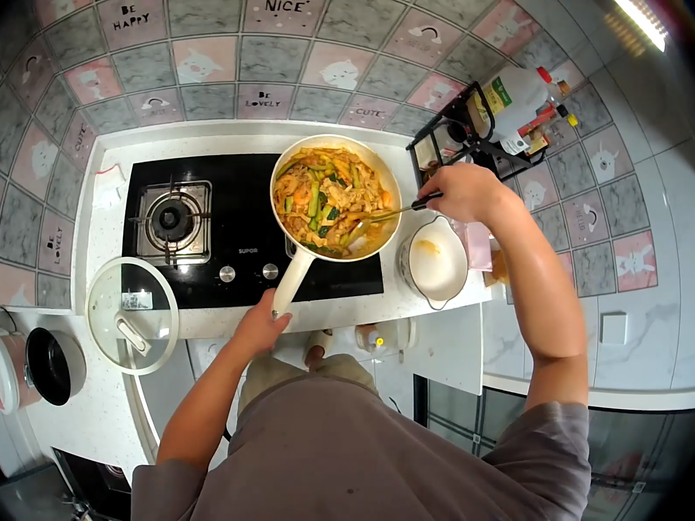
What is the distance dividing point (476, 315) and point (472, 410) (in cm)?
110.7

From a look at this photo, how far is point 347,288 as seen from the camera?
177.5 cm

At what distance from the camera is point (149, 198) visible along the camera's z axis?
1.813 feet

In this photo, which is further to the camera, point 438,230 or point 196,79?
point 438,230

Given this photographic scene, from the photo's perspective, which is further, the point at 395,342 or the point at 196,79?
the point at 395,342

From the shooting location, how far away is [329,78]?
1.741 ft

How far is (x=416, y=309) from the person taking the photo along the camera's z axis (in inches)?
30.48

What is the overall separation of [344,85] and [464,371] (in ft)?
3.714

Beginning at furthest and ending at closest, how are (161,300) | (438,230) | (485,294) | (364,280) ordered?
(364,280) → (485,294) → (438,230) → (161,300)

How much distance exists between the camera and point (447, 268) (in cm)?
79.7

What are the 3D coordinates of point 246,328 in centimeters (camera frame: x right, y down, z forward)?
(-17.0, 11.6, 41.6)

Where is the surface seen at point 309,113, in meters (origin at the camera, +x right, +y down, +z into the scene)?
(-0.101, -0.413, 0.660)

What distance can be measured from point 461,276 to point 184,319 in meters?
0.787

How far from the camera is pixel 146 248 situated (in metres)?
0.534

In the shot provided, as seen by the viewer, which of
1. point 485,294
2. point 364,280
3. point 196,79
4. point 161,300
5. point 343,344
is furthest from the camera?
point 364,280

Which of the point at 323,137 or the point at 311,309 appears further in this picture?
the point at 311,309

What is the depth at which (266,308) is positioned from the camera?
1.517 feet

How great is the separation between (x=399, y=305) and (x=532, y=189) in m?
0.596

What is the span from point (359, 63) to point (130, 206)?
0.699 metres

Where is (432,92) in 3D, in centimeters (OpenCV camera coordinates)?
(23.9, -45.5, 59.7)

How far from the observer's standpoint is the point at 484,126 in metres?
0.554

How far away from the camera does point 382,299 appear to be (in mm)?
742

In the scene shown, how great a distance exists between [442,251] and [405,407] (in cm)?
124.3
